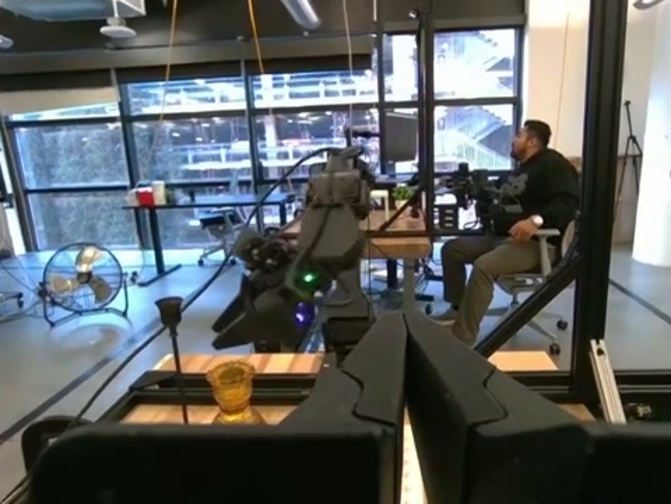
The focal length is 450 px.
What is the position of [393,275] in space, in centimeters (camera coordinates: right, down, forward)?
(41.2, 16.2, 316.2)

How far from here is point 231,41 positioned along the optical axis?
14.368ft

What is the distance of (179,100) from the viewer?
4.592m

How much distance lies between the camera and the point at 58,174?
4.890 metres

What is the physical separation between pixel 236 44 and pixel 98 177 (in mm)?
1986

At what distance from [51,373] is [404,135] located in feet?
9.059

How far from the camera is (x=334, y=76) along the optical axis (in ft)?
14.076

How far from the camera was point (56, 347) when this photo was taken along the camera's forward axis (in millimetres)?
3174

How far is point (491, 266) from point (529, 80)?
254.2 cm

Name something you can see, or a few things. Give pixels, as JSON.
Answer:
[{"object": "seated person", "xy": [515, 226]}]

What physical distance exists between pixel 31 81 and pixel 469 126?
442.8 centimetres

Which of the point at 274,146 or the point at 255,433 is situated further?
the point at 274,146

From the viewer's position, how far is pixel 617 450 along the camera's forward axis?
0.110ft

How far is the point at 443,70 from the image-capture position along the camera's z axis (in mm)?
4380

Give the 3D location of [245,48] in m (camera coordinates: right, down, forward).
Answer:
(-0.848, -1.933, 4.368)

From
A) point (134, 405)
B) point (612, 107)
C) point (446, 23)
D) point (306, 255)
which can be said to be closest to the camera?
point (306, 255)

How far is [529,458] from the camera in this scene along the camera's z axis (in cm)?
4.3

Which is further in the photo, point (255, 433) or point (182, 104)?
point (182, 104)
